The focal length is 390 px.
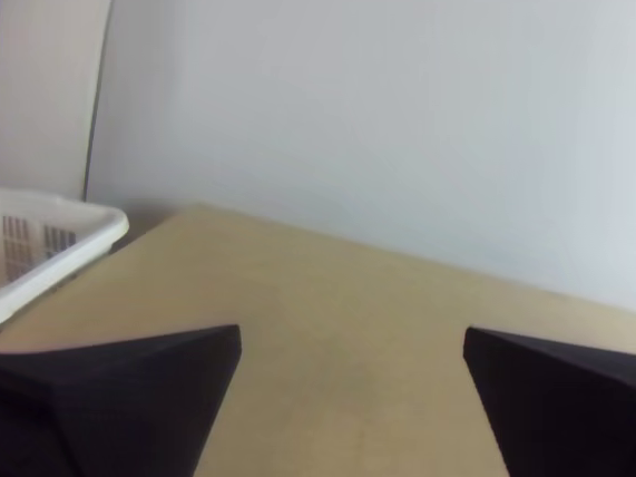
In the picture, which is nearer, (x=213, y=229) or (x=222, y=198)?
(x=213, y=229)

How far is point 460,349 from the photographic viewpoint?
0.342 m

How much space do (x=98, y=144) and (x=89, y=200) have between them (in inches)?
5.47

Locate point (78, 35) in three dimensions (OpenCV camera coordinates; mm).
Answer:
(-561, -461, 666)

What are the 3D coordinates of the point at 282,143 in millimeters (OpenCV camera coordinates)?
(-63, -164, 651)

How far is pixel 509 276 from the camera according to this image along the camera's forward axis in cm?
64.9

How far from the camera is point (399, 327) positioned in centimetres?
36.5

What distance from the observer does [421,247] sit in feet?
2.180

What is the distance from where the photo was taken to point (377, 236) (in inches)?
26.51

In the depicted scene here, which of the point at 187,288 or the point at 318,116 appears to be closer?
the point at 187,288

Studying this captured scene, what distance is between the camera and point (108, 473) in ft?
0.159

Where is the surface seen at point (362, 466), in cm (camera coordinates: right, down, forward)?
(2.5, 14.1, 20.6)

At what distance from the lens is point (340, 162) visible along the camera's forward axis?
0.642 metres

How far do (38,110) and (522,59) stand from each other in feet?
3.573

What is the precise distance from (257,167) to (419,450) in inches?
21.79

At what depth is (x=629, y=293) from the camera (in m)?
0.608

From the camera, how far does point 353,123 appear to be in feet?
2.014

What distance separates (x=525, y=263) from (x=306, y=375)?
1.744 feet

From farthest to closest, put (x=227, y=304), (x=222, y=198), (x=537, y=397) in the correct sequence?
(x=222, y=198), (x=227, y=304), (x=537, y=397)

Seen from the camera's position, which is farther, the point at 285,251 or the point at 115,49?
the point at 115,49

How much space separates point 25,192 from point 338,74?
21.47 inches

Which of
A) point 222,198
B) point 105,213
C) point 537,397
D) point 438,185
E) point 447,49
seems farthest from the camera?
point 222,198

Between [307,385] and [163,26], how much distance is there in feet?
2.248
